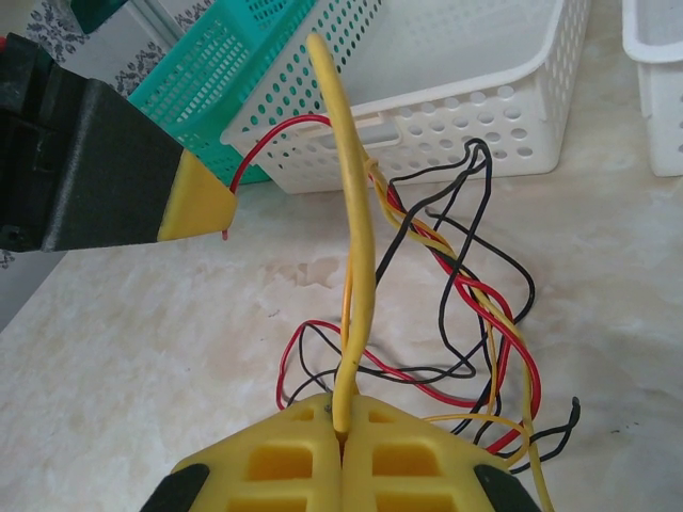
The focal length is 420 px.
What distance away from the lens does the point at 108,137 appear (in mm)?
139

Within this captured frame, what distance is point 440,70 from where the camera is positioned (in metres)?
0.383

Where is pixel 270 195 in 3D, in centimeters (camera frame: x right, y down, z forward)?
(-7.1, -6.4, 41.7)

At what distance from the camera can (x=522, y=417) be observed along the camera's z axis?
185 mm

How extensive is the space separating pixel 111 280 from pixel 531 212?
0.464m

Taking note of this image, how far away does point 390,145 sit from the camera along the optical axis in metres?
0.280

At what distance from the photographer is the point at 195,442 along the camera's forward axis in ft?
0.917

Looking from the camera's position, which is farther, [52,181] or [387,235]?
[387,235]

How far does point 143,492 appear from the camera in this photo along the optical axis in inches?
10.90

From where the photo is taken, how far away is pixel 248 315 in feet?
1.076

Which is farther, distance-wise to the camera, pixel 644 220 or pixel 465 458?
pixel 644 220

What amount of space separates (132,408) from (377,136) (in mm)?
284

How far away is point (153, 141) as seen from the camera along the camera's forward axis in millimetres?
146

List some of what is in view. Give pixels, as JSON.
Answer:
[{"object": "yellow cable", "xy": [359, 235]}]

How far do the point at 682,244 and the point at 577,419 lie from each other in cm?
9.8

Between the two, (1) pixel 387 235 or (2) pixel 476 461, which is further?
(1) pixel 387 235

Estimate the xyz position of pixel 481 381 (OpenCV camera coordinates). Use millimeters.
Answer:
(69, 60, 206)

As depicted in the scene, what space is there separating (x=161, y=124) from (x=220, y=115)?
245 mm
